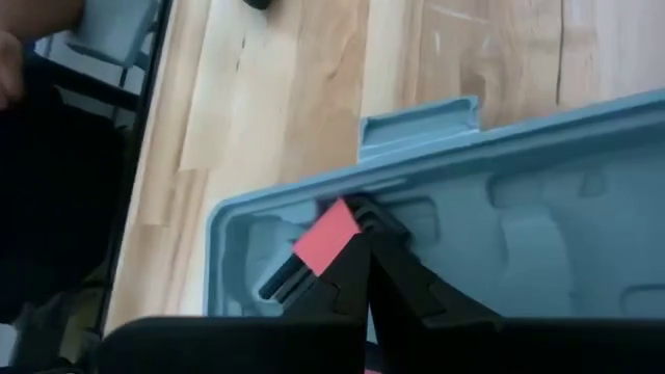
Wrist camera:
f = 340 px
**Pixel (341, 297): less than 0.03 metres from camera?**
No

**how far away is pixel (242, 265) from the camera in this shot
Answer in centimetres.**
15.6

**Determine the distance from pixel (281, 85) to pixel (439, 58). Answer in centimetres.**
8.7

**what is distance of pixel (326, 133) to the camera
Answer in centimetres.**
16.3

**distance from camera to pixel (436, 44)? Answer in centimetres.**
14.2

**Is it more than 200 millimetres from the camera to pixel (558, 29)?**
No

